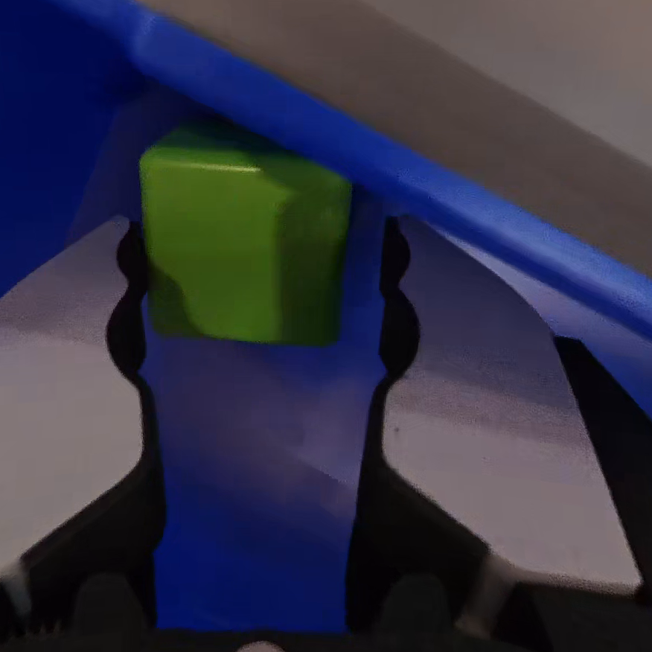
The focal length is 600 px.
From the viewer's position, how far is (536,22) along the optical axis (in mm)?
138

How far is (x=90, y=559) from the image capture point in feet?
0.222

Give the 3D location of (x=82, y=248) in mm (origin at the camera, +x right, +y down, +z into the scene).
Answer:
(-46, -15, 106)

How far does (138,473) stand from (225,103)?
44mm

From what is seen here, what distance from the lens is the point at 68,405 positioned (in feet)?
0.255

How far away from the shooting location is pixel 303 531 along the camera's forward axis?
0.215 meters

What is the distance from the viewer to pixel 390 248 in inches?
4.62

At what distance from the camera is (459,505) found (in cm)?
7.1

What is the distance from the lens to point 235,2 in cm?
13.5

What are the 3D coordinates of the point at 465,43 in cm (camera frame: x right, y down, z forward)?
(3.2, -6.8, 14.0)

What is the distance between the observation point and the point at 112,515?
0.223 feet

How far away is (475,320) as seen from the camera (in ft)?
0.320

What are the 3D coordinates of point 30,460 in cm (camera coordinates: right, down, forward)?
(-3.6, 1.6, 7.1)
